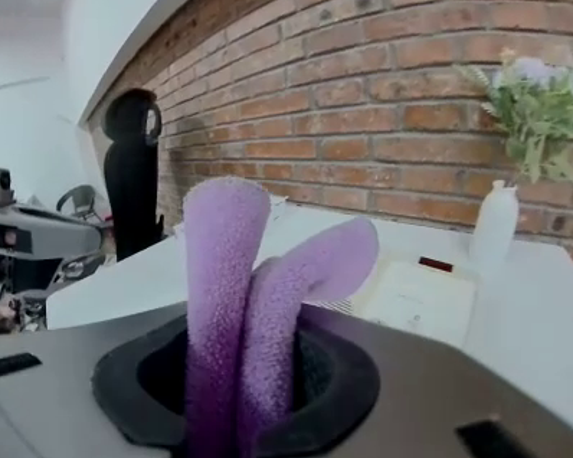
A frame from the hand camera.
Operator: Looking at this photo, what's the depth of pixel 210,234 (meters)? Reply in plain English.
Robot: Pixel 210,234 appears at a camera distance of 0.076m.
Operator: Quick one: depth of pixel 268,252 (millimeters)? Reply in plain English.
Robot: From the lens, pixel 268,252 is about 424mm away.
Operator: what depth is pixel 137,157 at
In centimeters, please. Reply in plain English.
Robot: The z-distance from the camera to pixel 137,157 is 53.9cm.
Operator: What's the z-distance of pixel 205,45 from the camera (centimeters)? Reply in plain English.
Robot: Pixel 205,45 lies at roughly 50.9cm from the camera.
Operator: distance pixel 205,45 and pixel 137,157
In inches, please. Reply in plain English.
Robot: Taking depth into account, pixel 205,45 and pixel 137,157 are 17.0in apart.
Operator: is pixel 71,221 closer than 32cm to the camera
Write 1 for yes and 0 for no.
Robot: 1
